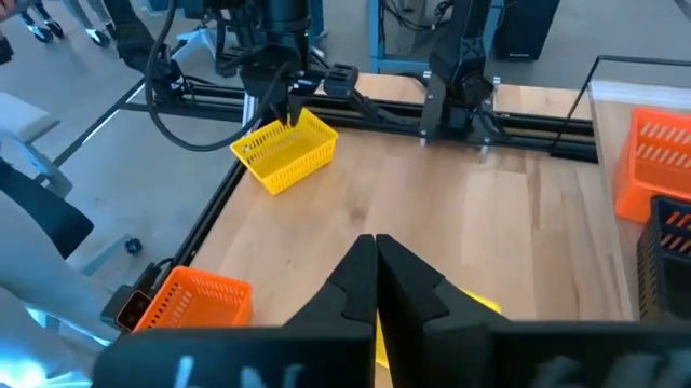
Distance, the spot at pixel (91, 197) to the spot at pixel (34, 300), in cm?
Approx. 106.6 cm
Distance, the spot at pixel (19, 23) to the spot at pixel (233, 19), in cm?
Approx. 471.9 cm
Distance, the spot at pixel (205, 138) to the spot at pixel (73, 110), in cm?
Approx. 117.6 cm
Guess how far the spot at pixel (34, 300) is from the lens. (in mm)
Approx. 863 mm
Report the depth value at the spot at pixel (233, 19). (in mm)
Approx. 391 mm
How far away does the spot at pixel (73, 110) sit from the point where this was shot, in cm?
Approx. 239.3 cm
